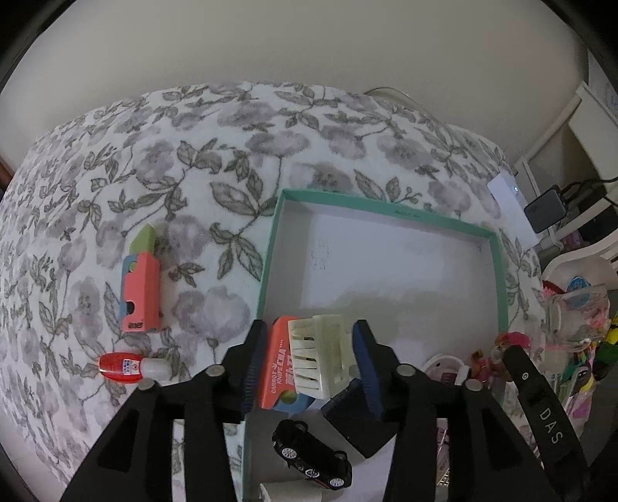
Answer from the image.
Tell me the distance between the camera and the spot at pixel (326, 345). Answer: The spot at pixel (326, 345) sits about 0.130 m away.
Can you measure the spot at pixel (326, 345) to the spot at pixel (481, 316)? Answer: I get 0.180 m.
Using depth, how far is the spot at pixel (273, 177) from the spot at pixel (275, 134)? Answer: Straight line: 0.069 m.
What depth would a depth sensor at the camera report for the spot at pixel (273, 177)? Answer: About 0.224 m from the camera.
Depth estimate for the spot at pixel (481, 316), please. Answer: Its depth is about 0.194 m.
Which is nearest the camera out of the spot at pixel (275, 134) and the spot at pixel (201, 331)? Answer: The spot at pixel (201, 331), by the look of it.
